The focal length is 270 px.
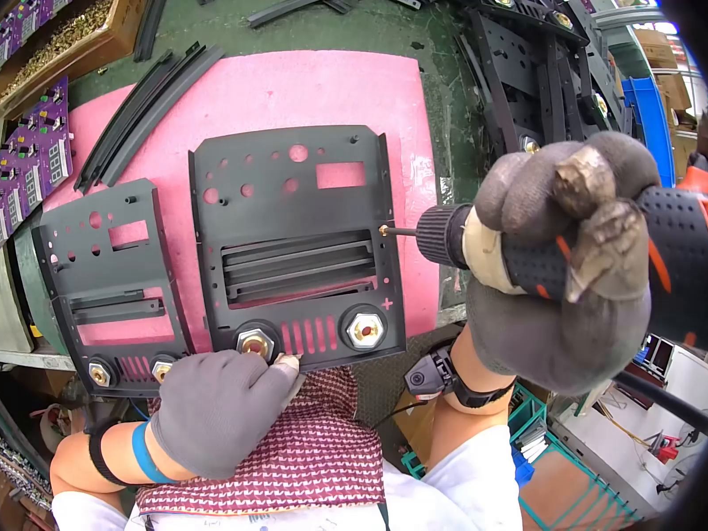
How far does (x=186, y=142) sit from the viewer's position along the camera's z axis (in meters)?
0.168

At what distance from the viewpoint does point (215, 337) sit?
0.185m

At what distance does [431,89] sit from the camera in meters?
0.219

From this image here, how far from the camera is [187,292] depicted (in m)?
0.197

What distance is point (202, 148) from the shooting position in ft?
0.564

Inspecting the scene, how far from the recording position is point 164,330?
0.638ft

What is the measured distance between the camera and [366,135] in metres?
0.206

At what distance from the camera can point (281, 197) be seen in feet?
0.654
